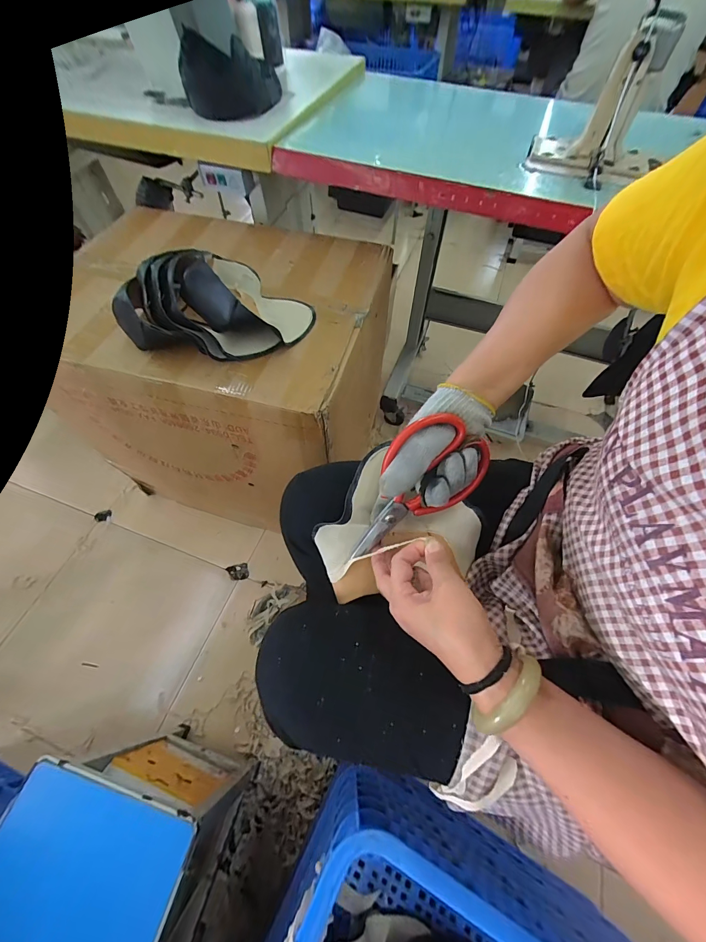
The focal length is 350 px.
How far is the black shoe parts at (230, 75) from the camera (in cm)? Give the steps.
Edges: (180, 75), (277, 75)
Actual span ≈ 20.4 cm
Span in the image = 277 - 180 = 97 px
Distance from the camera = focal length · actual span / span in the image = 350 · 20.4 / 97 = 73.6 cm
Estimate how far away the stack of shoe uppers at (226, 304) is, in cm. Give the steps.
Edges: (115, 294), (316, 319)
Actual span ≈ 33.5 cm
Span in the image = √((316 - 115)² + (319 - 294)²) = 203 px
Distance from the camera = focal length · actual span / span in the image = 350 · 33.5 / 203 = 57.8 cm
